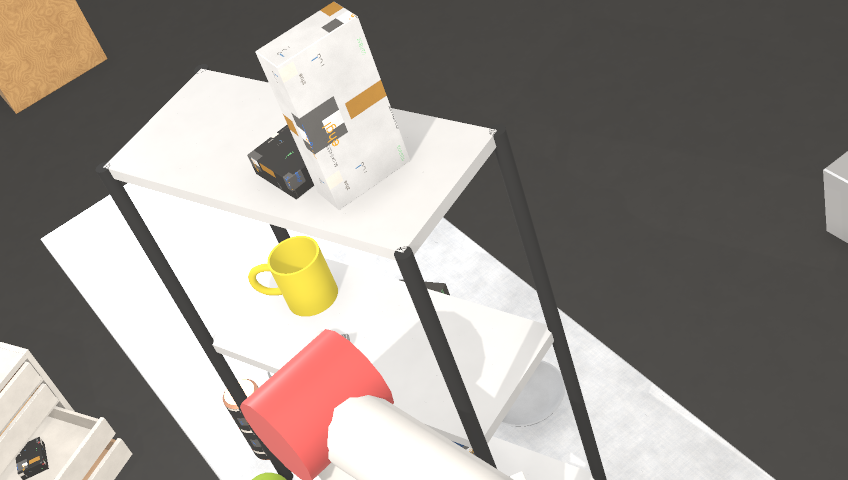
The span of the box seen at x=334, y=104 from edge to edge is 0.1 m.
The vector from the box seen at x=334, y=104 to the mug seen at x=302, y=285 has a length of 0.4 m.
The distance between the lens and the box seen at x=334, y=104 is 1.1 m.
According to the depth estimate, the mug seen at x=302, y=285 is 1.5 m from the camera.
